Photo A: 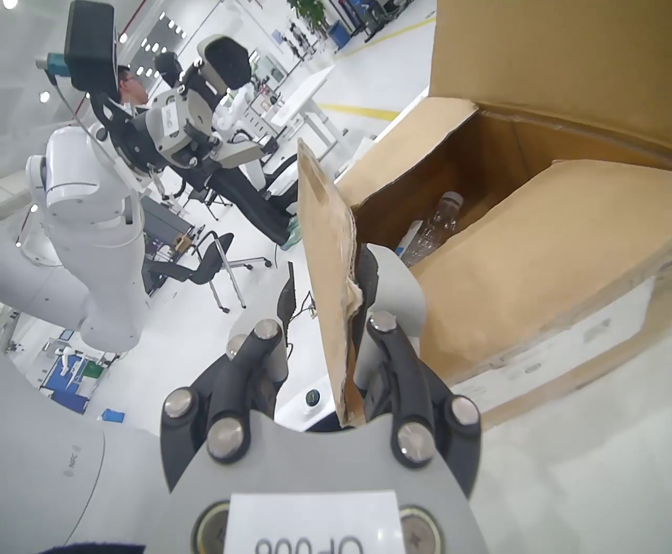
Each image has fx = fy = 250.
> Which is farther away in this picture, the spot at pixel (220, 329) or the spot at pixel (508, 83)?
spot at pixel (220, 329)
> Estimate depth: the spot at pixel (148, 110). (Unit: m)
0.247
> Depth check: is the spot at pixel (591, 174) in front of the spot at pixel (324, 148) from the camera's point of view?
Yes.
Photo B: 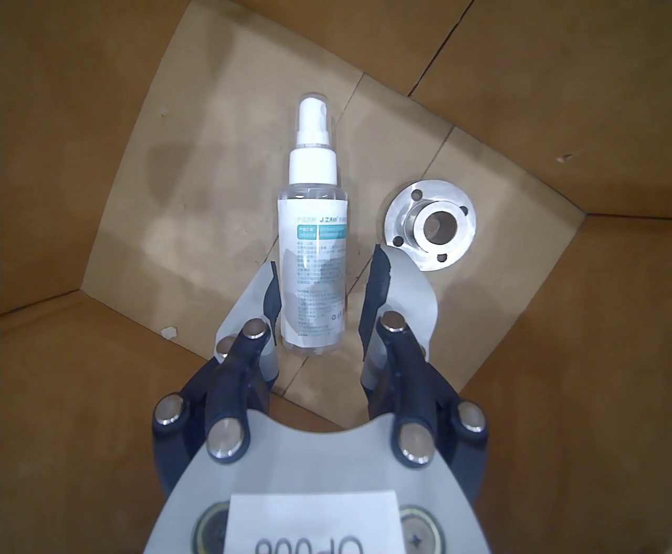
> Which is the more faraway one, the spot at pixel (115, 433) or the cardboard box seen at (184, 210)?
cardboard box seen at (184, 210)
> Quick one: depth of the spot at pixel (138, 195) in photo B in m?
0.163
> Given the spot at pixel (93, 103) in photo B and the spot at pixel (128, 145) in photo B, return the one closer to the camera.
spot at pixel (93, 103) in photo B
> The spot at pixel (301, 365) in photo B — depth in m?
0.186
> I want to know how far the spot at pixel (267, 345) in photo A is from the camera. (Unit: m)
0.081
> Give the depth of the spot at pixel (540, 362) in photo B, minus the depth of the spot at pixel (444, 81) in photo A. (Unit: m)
-0.139
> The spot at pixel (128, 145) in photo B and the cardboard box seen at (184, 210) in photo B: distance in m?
0.054
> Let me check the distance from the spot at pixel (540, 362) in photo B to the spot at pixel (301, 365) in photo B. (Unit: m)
0.154
